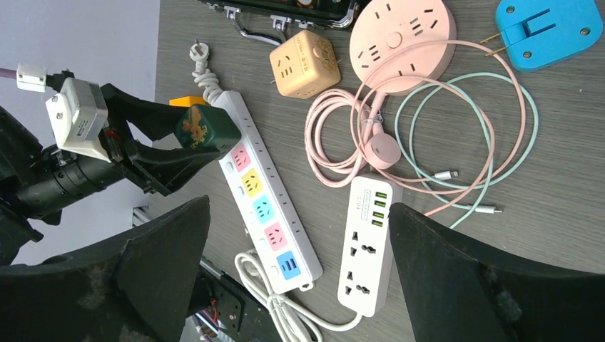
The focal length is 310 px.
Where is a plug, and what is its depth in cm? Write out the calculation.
Position in the image: (303, 58)
Endpoints: (275, 79), (332, 50)
Apparent size = √((332 - 275)² + (79 - 50)²) = 64 px
True size ≈ 7.5 cm
Depth = focal length × true size / apparent size = 310 × 7.5 / 64 = 36.3 cm
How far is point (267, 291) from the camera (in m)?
0.455
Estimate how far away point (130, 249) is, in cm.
8.5
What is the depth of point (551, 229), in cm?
26.3
